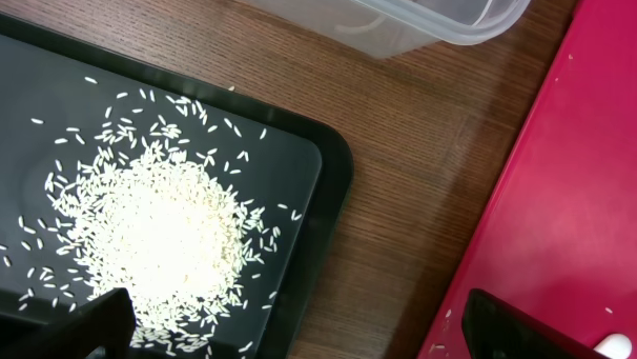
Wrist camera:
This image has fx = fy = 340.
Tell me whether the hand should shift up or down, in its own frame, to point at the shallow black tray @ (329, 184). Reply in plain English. The gripper should go down.
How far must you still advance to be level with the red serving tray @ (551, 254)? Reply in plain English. Approx. 0.125m.
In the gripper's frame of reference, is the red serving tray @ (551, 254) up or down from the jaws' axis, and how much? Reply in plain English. It's 0.078m down in the gripper's frame.
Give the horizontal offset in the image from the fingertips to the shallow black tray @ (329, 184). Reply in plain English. Probably 0.018m right.
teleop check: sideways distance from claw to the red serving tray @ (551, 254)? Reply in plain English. For the red serving tray @ (551, 254): 0.180m right.
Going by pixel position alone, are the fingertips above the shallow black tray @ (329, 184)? No.
